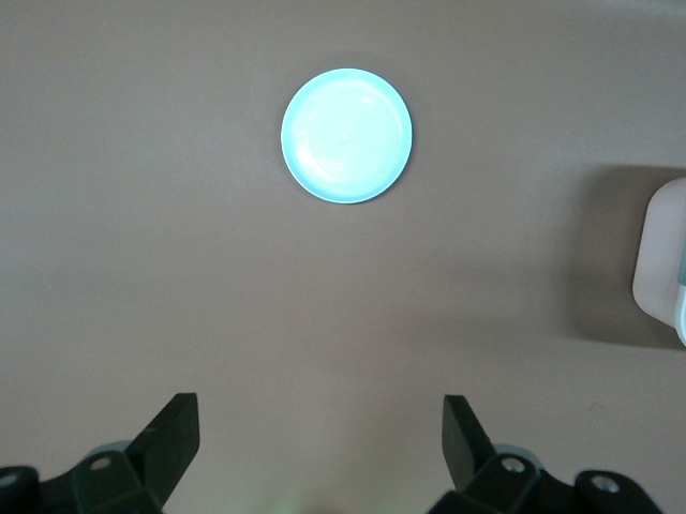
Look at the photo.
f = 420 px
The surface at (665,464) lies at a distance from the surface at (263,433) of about 62.5 centimetres.
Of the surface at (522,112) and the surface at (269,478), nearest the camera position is the surface at (522,112).
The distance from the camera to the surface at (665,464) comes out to 63.0 centimetres.
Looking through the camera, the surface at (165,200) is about 63.6 centimetres away.
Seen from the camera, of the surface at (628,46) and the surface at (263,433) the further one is the surface at (263,433).
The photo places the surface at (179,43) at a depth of 60.1 centimetres.
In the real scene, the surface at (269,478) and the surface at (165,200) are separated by 48.2 centimetres, point to point.
